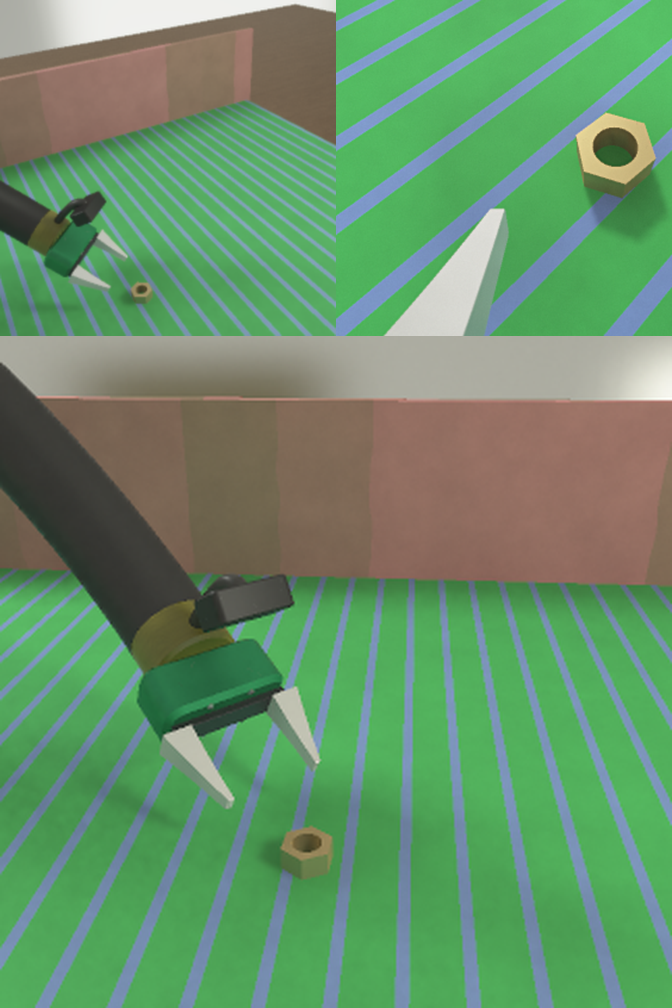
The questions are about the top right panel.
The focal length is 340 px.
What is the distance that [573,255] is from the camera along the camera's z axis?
14.6 centimetres

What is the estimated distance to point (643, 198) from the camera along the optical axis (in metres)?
0.149

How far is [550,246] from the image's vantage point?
150mm

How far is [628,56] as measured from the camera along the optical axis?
187 mm

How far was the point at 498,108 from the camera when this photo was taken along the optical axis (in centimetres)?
18.8

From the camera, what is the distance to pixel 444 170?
178 millimetres

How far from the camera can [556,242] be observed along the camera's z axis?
150 mm
